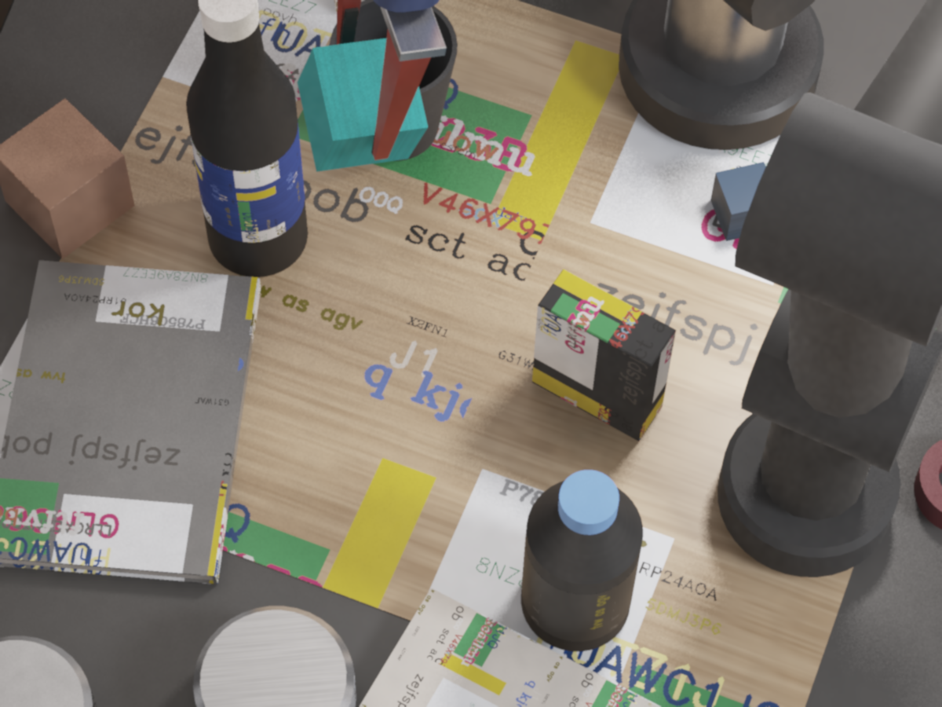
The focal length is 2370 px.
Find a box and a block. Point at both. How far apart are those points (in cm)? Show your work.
Box: pixel (601, 354), depth ≈ 129.7 cm
Block: pixel (64, 178), depth ≈ 137.1 cm
Offset across the image ≈ 32.3 cm
Depth offset = 137.1 − 129.7 = 7.4 cm
Distance = √(offset across the image² + depth offset²) = √(32.3² + 7.4²) = 33.1 cm
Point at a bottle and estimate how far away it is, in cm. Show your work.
Position in the image: (580, 562)
Edge pixels: (524, 551), (636, 569)
Size in the image = √((636 − 524)² + (569 − 551)²) = 113 px
Real size ≈ 5.9 cm
Depth = focal length × real size ÷ size in the image = 2370 × 5.9 ÷ 113 = 123.7 cm
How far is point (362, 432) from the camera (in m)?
1.356
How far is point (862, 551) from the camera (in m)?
1.299
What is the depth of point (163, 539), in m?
1.310
